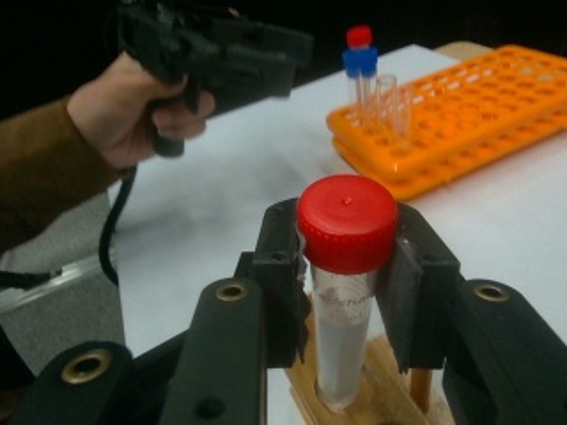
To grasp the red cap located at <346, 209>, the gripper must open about 2.1 centimeters.
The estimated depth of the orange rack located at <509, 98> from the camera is 35.2 centimeters.
